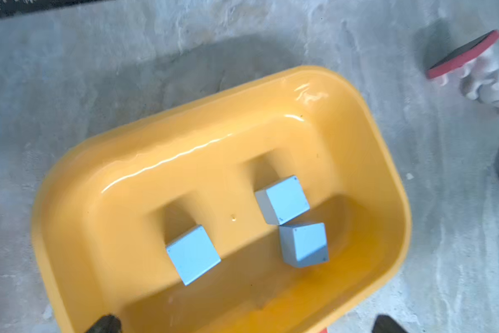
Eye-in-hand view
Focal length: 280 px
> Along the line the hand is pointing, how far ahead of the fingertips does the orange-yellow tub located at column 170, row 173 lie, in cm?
15 cm forward.
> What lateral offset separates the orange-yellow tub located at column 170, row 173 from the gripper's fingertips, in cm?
6 cm to the left, roughly.
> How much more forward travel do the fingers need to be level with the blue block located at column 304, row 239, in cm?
It's 12 cm.
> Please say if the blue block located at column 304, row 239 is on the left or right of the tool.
I'm going with right.
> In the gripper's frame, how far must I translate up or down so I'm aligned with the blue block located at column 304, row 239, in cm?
You'd move 7 cm down.
